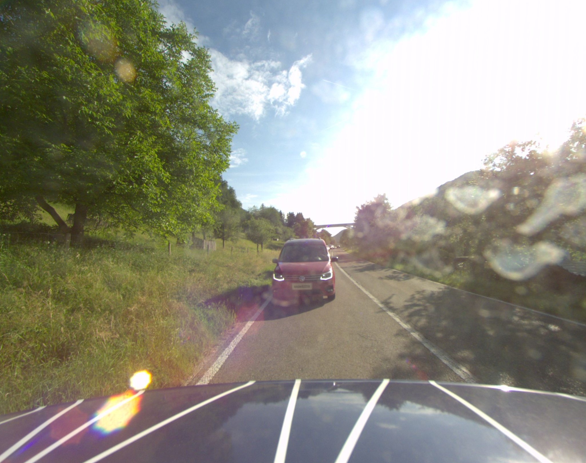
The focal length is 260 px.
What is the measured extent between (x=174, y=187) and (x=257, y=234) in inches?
1092

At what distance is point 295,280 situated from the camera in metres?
6.60

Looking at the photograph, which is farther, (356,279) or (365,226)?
(365,226)

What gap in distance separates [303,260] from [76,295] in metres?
6.24

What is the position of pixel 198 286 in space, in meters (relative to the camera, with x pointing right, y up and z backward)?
(-3.09, -1.84, -8.56)

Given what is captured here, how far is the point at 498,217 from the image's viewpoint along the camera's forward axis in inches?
438

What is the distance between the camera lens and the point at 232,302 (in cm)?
699

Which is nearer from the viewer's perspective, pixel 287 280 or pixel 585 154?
pixel 287 280

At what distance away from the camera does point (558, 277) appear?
8280 millimetres

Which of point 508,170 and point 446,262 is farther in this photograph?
point 446,262

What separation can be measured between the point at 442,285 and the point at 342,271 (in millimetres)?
7007

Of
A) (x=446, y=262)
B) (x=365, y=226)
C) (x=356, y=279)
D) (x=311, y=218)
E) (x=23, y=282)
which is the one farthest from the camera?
(x=311, y=218)

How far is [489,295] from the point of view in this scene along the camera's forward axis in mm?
7201

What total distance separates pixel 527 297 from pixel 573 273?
2645 millimetres

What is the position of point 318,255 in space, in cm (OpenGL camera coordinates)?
(95, -91, -964)

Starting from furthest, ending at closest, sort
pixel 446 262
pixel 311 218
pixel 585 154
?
pixel 311 218 > pixel 446 262 > pixel 585 154

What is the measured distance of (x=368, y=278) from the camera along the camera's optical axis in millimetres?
12118

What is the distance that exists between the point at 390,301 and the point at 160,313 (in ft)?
19.2

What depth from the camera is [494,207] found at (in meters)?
9.18

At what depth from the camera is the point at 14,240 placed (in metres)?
8.64

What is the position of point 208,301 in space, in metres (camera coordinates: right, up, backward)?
(-2.52, -2.11, -7.72)

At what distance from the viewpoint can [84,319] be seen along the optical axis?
462 cm

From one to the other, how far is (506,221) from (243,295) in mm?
10118
